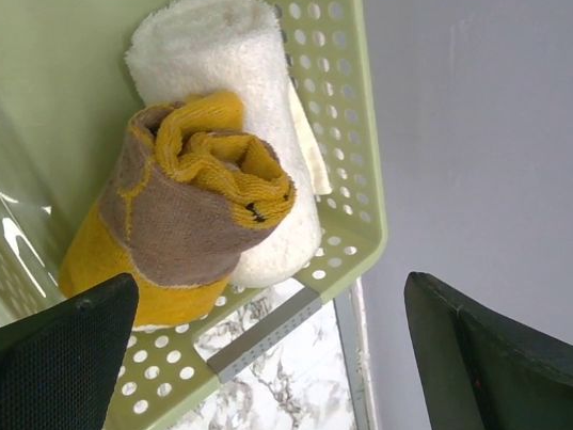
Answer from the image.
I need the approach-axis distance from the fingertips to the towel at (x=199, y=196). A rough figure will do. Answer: Estimated 4 centimeters.
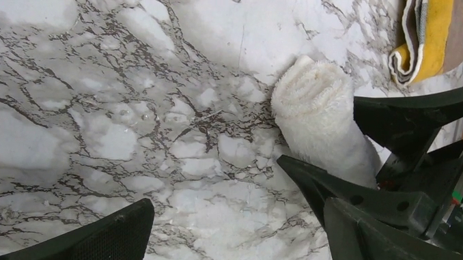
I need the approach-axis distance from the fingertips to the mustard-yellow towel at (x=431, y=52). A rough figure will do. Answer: Estimated 26 centimeters.
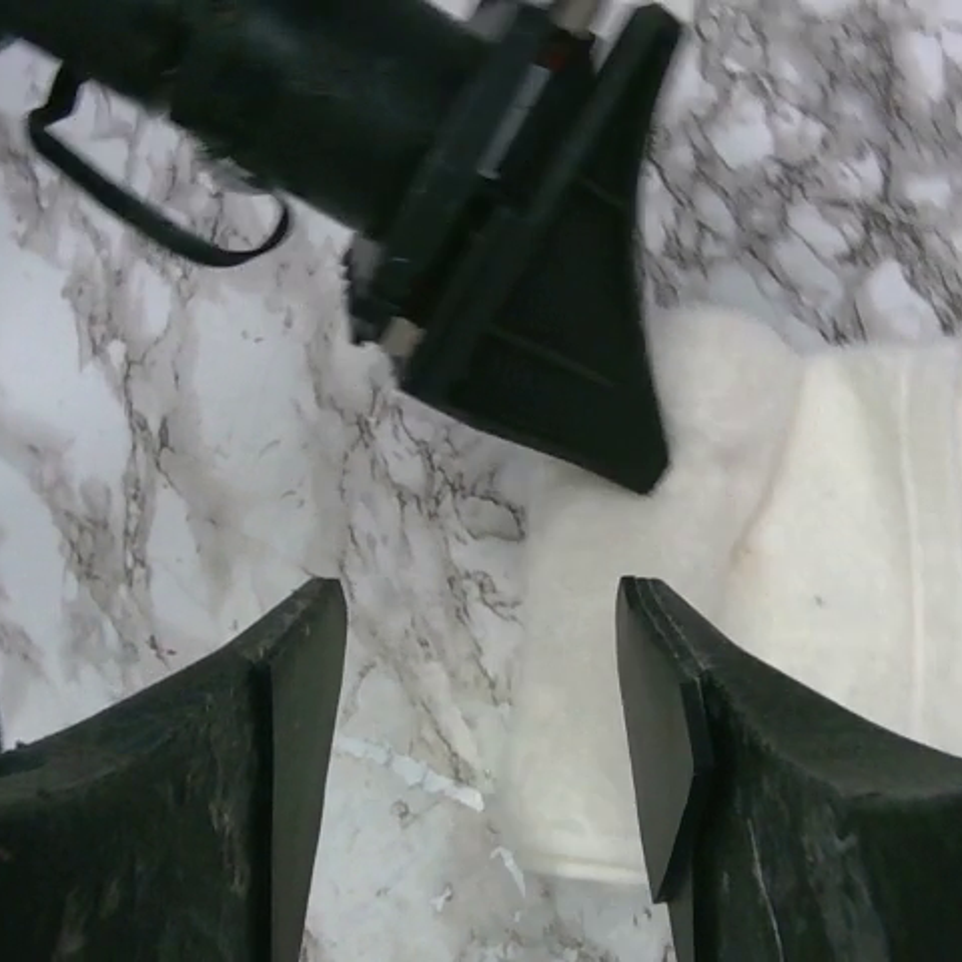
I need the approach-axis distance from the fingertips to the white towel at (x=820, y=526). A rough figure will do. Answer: Estimated 7 centimeters.
